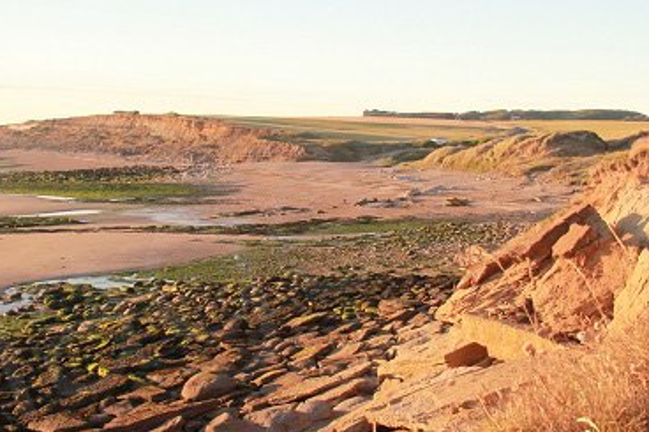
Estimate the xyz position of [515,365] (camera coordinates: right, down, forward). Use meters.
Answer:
(1.44, 1.13, 6.61)

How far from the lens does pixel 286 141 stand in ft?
231

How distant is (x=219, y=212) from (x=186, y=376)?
21160 mm

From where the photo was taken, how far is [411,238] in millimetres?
23641

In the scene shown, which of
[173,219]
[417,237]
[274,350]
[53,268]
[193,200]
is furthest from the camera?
[193,200]

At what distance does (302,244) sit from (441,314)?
1180 centimetres

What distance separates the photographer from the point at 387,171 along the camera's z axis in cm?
5055

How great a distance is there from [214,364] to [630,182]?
5.87 meters

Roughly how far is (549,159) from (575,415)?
42.5 m

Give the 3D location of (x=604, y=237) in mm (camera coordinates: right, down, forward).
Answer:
(3118, 239, 9868)

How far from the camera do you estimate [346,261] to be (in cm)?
1971

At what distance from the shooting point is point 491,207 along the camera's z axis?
32030mm

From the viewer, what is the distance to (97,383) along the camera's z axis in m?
10.7

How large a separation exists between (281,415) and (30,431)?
291 centimetres

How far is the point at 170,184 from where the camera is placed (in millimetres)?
45926

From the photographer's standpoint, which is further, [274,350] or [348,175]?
[348,175]

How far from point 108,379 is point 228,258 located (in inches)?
392

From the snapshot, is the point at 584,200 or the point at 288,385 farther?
the point at 584,200

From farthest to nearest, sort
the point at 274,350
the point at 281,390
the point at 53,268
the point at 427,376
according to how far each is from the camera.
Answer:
the point at 53,268 > the point at 274,350 > the point at 281,390 > the point at 427,376

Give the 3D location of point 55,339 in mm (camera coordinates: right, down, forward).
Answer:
(-4025, 1847, 13003)

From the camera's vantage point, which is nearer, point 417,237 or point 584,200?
point 584,200

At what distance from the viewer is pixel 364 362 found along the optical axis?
10882 millimetres

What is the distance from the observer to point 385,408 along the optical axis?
7407mm
